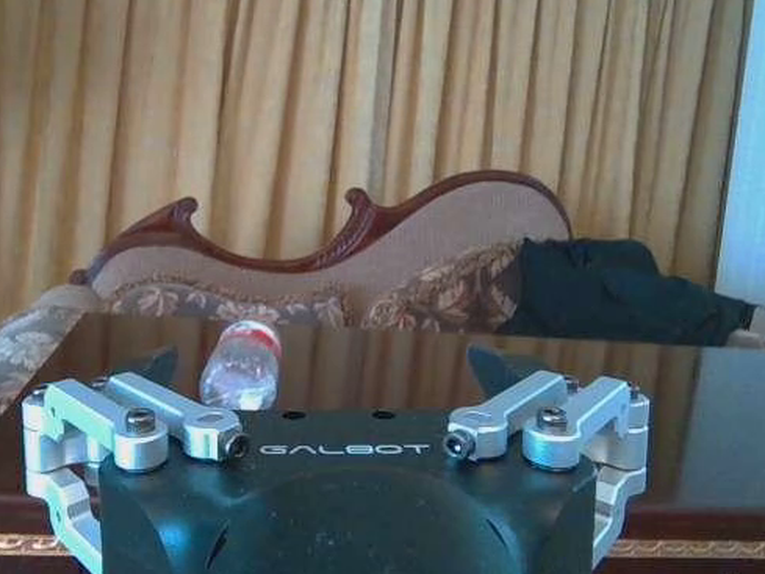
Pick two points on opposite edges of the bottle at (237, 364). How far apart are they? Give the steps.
True size ≈ 6.3 cm
Opposite edges: (207, 361), (277, 369)
Apparent size = √((277 - 207)² + (369 - 361)²) = 70 px
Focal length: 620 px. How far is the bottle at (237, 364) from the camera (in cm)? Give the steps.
Depth = focal length · true size / apparent size = 620 · 6.3 / 70 = 55.8 cm
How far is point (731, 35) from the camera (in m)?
2.797
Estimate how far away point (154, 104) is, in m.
2.460
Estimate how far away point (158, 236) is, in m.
1.961
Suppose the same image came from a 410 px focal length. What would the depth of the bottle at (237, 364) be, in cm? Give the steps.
Depth = focal length · true size / apparent size = 410 · 6.3 / 70 = 36.9 cm
